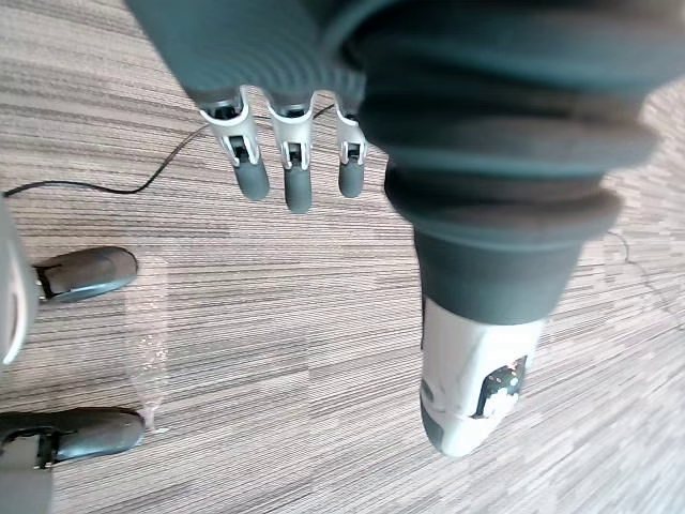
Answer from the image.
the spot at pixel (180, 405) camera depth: 22 inches
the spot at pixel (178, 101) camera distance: 22 inches
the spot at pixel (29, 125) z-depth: 18 inches
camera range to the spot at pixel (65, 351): 19 inches
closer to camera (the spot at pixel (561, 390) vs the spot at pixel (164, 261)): the spot at pixel (164, 261)
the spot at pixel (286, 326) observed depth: 25 inches
